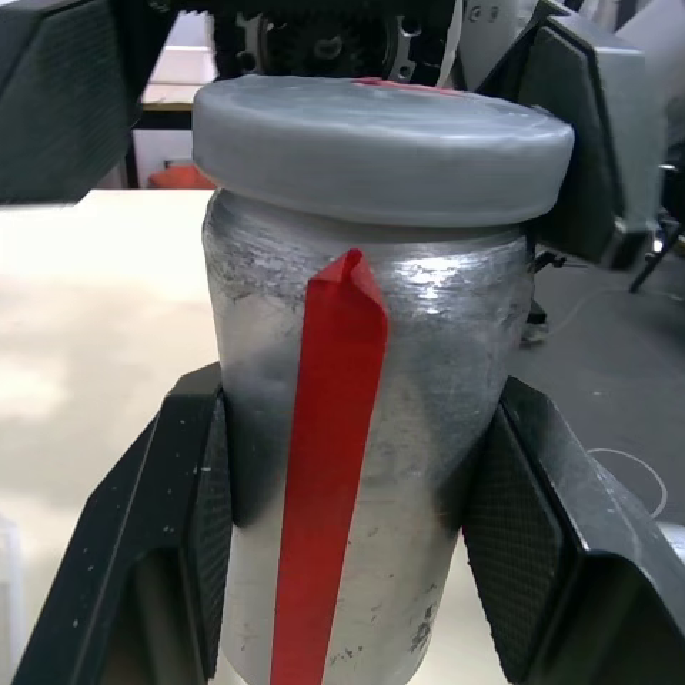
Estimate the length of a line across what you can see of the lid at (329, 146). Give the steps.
True size ≈ 4.3 cm
Opposite edges: (194, 127), (562, 180)
Size in the image = sqrt((562 - 194)^2 + (180 - 127)^2) = 372 px
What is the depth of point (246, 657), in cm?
9.7
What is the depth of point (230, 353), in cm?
7.4
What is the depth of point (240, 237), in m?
0.066
